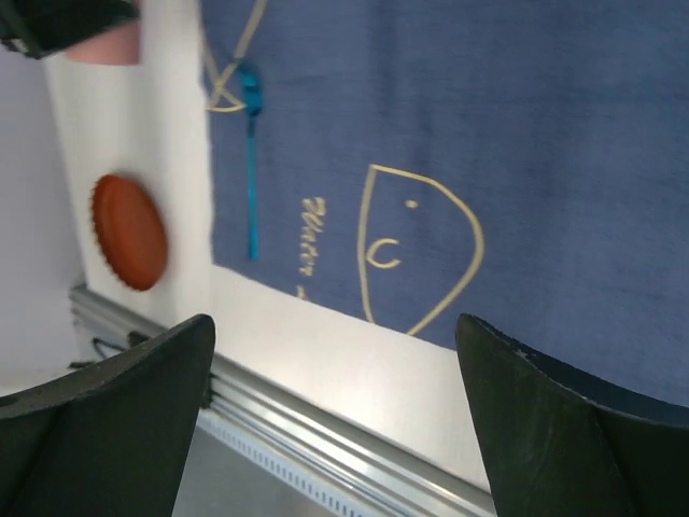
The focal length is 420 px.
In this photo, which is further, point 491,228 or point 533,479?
point 491,228

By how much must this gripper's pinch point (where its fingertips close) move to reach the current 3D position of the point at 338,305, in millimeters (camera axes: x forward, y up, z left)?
(288, -24, 2)

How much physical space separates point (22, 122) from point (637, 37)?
822mm

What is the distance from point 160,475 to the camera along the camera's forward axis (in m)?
0.105

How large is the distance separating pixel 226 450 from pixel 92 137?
1.684ft

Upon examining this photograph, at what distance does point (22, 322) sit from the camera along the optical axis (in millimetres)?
756

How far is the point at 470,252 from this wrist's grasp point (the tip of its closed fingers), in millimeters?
222

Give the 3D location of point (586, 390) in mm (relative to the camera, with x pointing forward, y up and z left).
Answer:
(82, -25, -47)

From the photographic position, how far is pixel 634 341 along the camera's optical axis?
0.293 meters

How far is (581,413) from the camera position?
0.073 m

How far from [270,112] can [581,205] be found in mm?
289

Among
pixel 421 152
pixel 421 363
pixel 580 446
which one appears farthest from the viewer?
pixel 421 363

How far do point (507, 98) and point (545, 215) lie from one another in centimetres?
8.7

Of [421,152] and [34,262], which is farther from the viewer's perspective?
[34,262]

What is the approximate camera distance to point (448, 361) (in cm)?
38.5

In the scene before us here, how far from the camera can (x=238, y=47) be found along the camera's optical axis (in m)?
0.414

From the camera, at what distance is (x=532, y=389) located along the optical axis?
91mm

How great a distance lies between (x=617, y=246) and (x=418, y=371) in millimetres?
205

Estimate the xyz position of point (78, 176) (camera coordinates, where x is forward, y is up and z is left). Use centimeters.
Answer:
(66.9, 13.8, 42.7)

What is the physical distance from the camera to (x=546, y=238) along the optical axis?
0.306 metres

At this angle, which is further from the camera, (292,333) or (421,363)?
(292,333)

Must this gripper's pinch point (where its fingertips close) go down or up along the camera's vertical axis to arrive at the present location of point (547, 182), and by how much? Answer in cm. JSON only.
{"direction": "up", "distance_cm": 7.6}

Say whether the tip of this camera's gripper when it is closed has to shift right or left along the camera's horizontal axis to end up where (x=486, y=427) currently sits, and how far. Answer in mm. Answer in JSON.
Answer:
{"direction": "right", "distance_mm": 44}

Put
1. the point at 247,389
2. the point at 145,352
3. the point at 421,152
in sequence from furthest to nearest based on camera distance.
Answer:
1. the point at 247,389
2. the point at 421,152
3. the point at 145,352

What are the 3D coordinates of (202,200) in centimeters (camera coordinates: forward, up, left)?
(51.3, 7.5, 17.2)

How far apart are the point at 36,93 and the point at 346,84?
60.9 cm

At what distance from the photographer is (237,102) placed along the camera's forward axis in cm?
43.5
